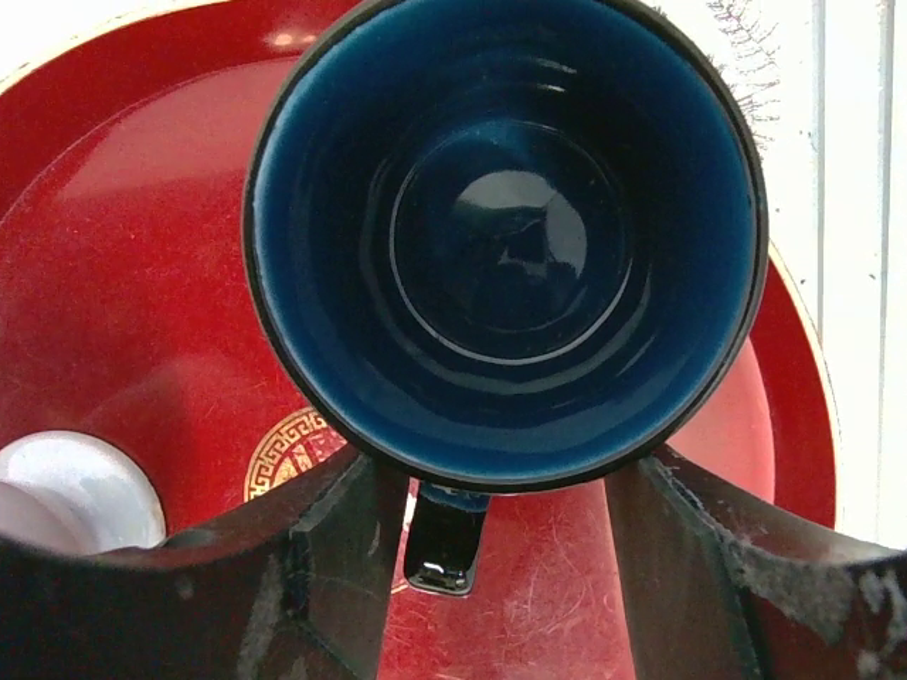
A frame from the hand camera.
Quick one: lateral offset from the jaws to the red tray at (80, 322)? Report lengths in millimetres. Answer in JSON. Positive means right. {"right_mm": -137}
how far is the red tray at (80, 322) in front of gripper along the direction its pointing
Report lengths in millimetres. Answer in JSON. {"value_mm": 50}
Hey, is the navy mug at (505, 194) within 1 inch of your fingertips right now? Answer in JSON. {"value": false}
